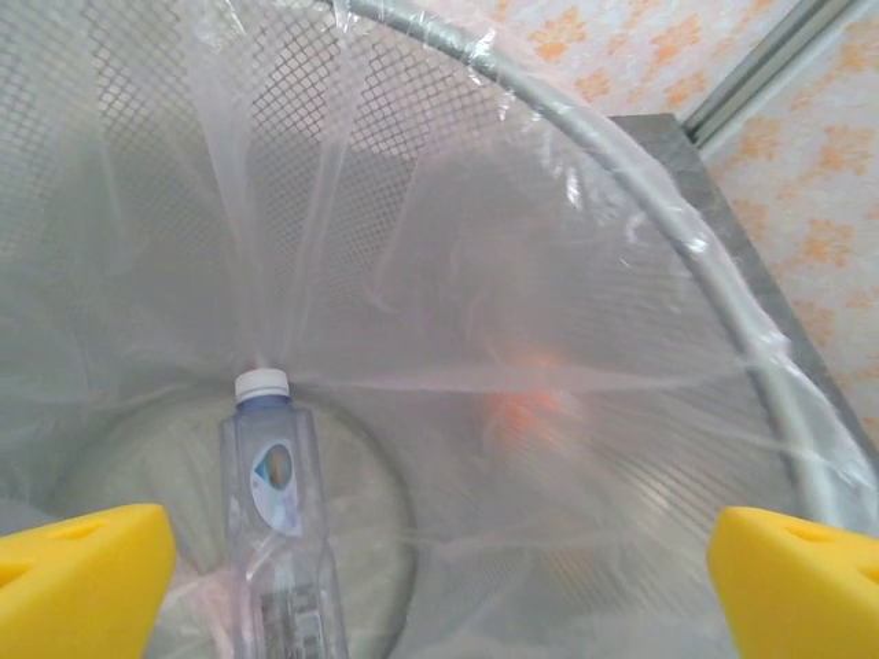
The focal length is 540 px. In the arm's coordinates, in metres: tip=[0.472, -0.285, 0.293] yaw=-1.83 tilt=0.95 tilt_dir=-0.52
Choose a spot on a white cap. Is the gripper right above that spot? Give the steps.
White cap: at (254, 383)
Spot straight below the gripper: (298, 573)
Error right in the image ≈ -0.036 m
Error up in the image ≈ 0.107 m
Image right, in the arm's axes = (cos(yaw), sin(yaw)) = (cos(-1.83), sin(-1.83)) = (-0.256, -0.967)
Image up, in the arm's axes = (-sin(yaw), cos(yaw)) = (0.967, -0.256)
Move = error right × image right + error up × image up = -0.036 × (-0.256, -0.967) + 0.107 × (0.967, -0.256) = (0.113, 0.007) m
Goal = tip + move = (0.472, -0.285) + (0.113, 0.007) = (0.585, -0.278) m
Length of the move = √(0.113² + 0.007²) = 0.113 m
Lined up (within 0.02 m)? 0.113 ≥ 0.02, so no
